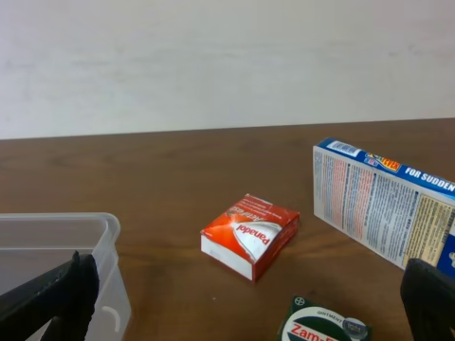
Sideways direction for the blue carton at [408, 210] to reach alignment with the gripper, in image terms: left.
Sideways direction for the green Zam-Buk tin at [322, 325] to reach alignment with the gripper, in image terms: left.
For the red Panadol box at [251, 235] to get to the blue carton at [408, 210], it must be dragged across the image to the right.
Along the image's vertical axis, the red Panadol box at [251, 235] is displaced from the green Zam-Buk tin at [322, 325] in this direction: up.
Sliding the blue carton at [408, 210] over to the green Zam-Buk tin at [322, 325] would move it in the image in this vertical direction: down.
